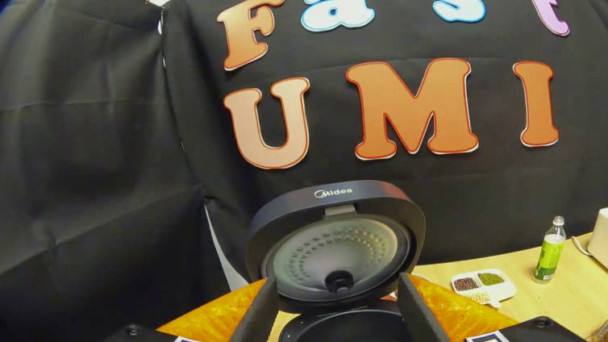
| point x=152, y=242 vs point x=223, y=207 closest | point x=152, y=242 |
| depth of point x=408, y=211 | 27.2 centimetres |
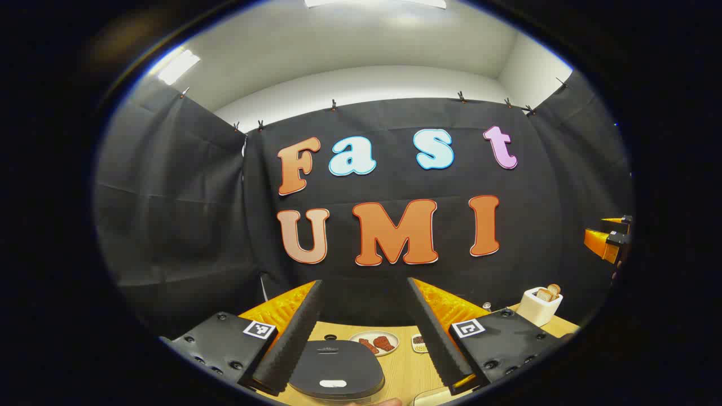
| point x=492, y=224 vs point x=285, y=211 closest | point x=492, y=224 |
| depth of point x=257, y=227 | 73.9 centimetres |
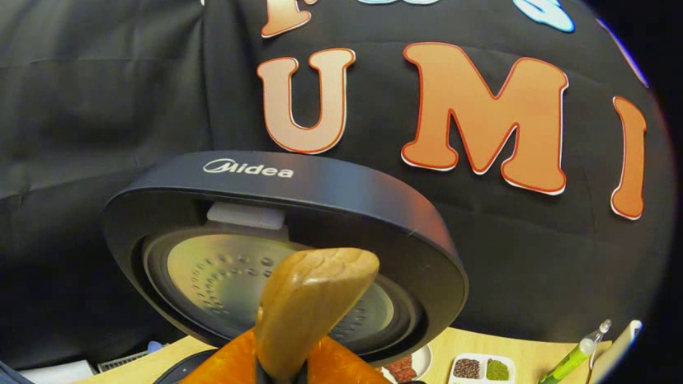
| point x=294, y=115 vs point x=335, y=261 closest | point x=335, y=261 |
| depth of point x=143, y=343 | 65.3 centimetres |
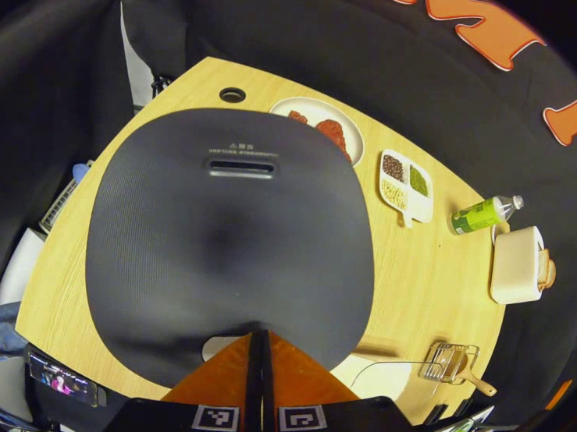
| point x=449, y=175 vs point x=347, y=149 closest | point x=347, y=149 |
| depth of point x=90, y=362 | 20.7 centimetres |
